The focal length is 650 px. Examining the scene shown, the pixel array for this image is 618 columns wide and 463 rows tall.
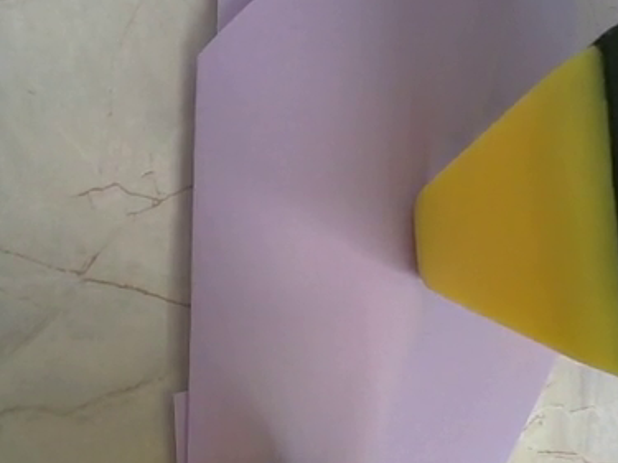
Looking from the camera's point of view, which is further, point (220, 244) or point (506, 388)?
point (506, 388)

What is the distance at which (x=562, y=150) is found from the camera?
72mm

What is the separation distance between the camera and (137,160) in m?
0.086

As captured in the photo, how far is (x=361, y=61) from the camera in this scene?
111mm

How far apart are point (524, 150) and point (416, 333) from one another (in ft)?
0.167

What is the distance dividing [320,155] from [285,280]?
0.021 metres

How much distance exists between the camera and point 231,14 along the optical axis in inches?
3.75

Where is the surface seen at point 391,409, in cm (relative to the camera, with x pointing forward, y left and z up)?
(11.6, -1.5, -3.2)

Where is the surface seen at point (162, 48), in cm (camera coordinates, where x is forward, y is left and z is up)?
(8.9, 2.0, 2.5)

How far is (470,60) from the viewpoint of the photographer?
0.129 meters

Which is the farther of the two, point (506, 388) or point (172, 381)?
point (506, 388)

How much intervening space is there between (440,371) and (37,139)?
83 mm

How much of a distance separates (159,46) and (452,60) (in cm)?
6.1

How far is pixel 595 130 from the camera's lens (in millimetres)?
69

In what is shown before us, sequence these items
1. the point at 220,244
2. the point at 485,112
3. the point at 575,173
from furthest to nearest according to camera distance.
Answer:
the point at 485,112, the point at 220,244, the point at 575,173

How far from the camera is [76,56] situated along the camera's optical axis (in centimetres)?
8.1

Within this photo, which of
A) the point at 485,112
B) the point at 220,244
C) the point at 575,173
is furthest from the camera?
the point at 485,112

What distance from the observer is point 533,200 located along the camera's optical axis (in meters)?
0.076

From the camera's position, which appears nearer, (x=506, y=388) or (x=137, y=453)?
(x=137, y=453)

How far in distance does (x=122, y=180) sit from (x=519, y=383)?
0.324 ft

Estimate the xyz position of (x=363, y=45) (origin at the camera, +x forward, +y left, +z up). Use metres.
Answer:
(0.111, -0.009, 0.031)

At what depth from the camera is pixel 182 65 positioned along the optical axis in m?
0.091

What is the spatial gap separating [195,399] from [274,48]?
0.176 ft
